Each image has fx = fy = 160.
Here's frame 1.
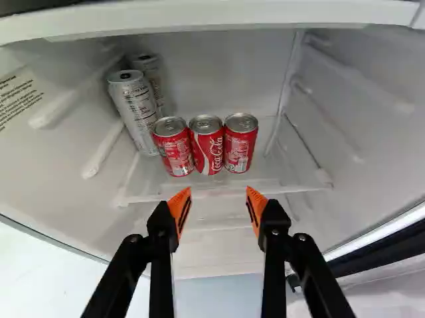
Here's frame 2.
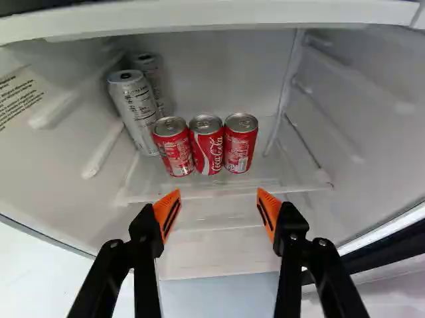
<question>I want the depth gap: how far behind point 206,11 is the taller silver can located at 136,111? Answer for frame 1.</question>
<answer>0.156 m.</answer>
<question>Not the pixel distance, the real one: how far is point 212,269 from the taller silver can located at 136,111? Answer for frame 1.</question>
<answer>0.503 m.</answer>
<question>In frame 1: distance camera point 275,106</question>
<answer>0.472 m.</answer>
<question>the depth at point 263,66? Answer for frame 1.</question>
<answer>0.400 m.</answer>
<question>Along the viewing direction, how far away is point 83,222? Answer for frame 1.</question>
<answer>0.218 m.</answer>
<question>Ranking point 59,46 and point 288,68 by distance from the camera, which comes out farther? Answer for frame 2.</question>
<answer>Point 288,68.</answer>
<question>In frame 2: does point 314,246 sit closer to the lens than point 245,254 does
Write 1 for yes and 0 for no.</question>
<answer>1</answer>
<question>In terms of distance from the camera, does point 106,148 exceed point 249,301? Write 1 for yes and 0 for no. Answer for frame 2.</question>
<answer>0</answer>
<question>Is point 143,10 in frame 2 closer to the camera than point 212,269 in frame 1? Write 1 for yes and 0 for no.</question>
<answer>1</answer>
